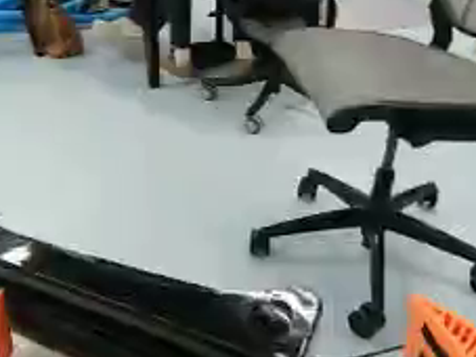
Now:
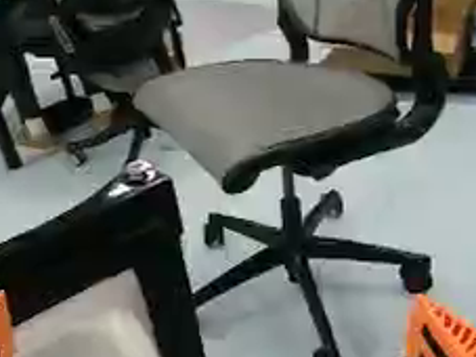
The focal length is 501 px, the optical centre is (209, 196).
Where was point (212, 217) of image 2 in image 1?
[311, 172]
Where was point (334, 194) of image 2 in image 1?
[431, 185]
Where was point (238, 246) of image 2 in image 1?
[326, 203]
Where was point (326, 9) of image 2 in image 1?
out of view
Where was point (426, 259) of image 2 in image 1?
out of view
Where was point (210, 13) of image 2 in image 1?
out of view
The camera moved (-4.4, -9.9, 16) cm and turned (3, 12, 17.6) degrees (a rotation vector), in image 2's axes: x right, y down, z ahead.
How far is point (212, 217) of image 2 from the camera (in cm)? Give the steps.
Match in image 1: (311, 172)
Lens distortion: small
Without the rotation = (311, 172) rotated by (-3, -12, -17.6) degrees = (198, 185)
Shift in y = 185 - 217 = -32 px
Pixels from centre = 185 - 196 = -11 px
Depth = (focal length × move down - pixels from centre × move ahead) / shift = (501 × (-9.9) - (-11) × 16) / (-32) = (-4959.9 - (-176)) / (-32) = -4783.9 / (-32) = 149.5 cm
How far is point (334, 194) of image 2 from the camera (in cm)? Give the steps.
Match in image 1: (431, 185)
Lens distortion: small
Without the rotation = (431, 185) rotated by (-3, -12, -17.6) degrees = (307, 164)
Shift in y = 164 - 194 = -30 px
Pixels from centre = 164 - 196 = -32 px
Depth = (focal length × move down - pixels from centre × move ahead) / shift = (501 × (-9.9) - (-32) × 16) / (-30) = (-4959.9 - (-512)) / (-30) = -4447.9 / (-30) = 148.3 cm
